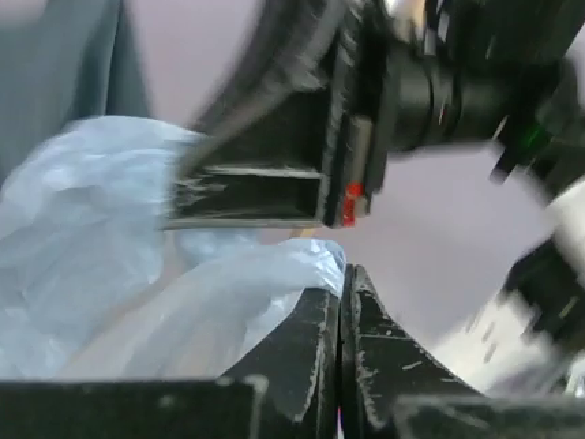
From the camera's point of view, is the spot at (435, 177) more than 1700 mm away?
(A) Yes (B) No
(B)
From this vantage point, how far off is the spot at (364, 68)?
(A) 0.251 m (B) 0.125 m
(A)
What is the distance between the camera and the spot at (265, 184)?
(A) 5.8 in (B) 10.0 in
(B)
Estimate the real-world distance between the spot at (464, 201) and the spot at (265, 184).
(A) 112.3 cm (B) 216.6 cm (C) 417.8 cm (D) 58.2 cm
(D)
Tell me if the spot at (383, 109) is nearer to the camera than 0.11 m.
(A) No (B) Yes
(A)
